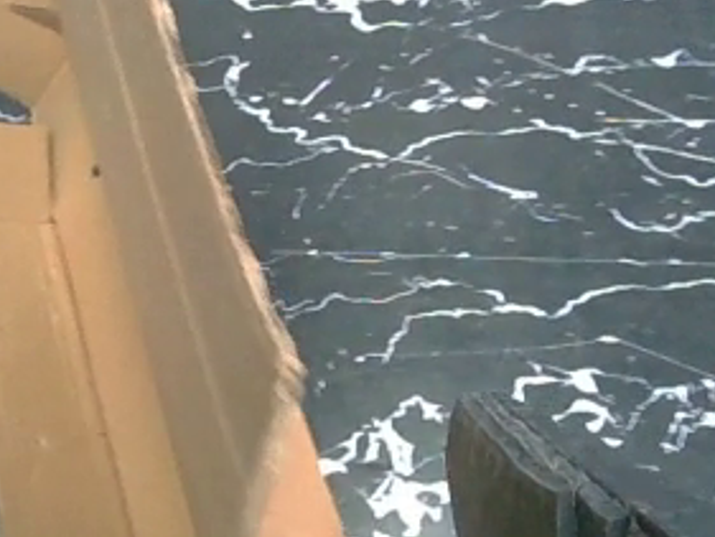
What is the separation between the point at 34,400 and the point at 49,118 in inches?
4.56

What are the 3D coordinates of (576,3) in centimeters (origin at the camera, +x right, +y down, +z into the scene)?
(9.3, -11.4, 45.0)

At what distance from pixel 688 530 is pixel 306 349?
301mm

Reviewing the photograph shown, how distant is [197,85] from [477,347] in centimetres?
16.2

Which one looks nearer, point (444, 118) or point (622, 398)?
point (622, 398)

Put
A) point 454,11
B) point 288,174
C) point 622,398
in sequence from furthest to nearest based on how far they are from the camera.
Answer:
point 454,11 → point 288,174 → point 622,398

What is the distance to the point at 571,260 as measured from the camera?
407mm

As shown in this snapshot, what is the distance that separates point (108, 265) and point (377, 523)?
13.4cm

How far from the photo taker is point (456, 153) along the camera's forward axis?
0.42 metres

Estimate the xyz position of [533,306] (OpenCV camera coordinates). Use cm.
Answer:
(6.7, 1.5, 39.9)

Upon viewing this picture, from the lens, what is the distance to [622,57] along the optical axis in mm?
442

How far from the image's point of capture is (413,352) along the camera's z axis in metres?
0.39

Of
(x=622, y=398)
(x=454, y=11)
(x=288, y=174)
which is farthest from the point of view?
(x=454, y=11)

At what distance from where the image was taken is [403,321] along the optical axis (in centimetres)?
39.4

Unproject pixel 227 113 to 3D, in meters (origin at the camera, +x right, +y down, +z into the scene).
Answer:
(-0.055, -0.066, 0.424)

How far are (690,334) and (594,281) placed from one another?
40 mm

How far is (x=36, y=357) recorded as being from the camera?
12.90 inches

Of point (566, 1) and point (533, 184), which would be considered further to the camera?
point (566, 1)

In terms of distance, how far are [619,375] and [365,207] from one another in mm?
117

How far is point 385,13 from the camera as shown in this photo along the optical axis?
44.5cm

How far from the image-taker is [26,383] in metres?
0.32

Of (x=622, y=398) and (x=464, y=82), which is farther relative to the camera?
(x=464, y=82)

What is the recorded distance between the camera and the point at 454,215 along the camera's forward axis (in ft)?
1.35
